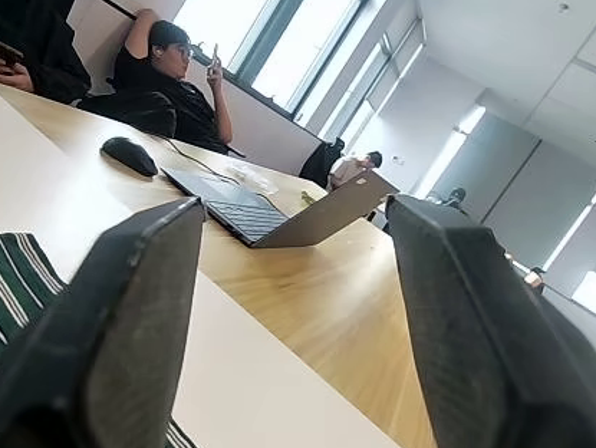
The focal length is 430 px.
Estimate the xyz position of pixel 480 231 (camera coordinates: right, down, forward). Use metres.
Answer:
(0.031, 0.001, 0.075)

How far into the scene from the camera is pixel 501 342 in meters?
0.063

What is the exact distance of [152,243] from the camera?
7.2cm

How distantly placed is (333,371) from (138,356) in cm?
46.9

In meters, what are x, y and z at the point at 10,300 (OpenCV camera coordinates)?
(-0.192, 0.051, 0.291)

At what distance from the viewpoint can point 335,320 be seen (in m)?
0.654

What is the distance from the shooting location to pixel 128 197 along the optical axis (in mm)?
614

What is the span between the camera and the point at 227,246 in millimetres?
686

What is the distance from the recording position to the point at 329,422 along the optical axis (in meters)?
0.402

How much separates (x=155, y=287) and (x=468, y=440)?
2.16 inches

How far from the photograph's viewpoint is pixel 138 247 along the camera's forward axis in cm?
6.9

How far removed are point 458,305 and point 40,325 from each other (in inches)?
2.36

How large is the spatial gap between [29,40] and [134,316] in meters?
1.327

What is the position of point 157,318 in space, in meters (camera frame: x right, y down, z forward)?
(-0.024, 0.016, 0.075)

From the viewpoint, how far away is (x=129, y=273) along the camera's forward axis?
0.210 feet

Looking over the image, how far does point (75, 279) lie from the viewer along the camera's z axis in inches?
2.52

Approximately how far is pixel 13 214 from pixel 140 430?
387 millimetres

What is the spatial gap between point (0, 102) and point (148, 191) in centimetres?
23.6
